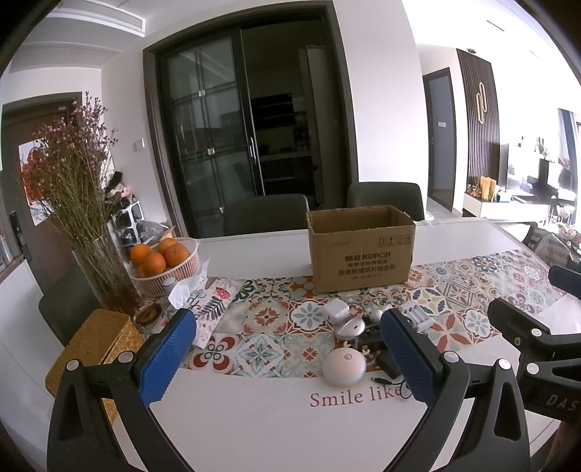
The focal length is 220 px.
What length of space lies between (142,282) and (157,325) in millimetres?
195

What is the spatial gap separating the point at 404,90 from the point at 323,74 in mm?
631

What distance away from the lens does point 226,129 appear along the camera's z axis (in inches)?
59.64

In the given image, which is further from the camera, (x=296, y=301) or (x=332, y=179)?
(x=332, y=179)

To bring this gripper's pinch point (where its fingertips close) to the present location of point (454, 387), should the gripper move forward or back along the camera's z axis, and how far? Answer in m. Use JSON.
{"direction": "back", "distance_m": 0.084}

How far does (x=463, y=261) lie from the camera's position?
20.23 inches

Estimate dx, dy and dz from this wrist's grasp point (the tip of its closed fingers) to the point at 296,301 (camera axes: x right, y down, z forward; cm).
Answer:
(2.0, 9.0, 36.9)

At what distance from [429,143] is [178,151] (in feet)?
12.447

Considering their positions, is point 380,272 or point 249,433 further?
point 380,272

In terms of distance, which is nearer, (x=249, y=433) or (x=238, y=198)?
(x=249, y=433)

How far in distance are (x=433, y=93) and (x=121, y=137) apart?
4.351 m

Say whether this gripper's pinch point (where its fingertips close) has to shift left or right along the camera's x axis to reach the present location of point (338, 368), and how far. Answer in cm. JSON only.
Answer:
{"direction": "right", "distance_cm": 7.8}

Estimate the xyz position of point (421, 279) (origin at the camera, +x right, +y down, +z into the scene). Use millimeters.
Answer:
(340, 83, 492)

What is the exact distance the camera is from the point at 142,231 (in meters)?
1.669

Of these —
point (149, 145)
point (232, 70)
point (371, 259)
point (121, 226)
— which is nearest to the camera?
point (371, 259)

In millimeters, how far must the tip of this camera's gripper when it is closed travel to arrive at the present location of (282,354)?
295

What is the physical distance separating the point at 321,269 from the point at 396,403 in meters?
0.301

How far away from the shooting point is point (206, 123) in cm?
148.9

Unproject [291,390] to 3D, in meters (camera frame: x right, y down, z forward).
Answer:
(0.005, 0.231, 0.308)

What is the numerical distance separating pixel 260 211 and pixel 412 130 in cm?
133.1

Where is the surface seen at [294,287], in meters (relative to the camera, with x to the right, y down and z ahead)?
(0.015, 0.100, 0.549)

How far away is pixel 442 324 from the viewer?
0.359 m

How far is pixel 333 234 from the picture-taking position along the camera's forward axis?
1.393 ft

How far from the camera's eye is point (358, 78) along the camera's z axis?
117.0 cm

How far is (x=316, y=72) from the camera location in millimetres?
1346

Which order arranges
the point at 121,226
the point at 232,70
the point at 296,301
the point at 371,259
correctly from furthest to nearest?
the point at 121,226, the point at 232,70, the point at 296,301, the point at 371,259

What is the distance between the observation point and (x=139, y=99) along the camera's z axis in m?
1.249
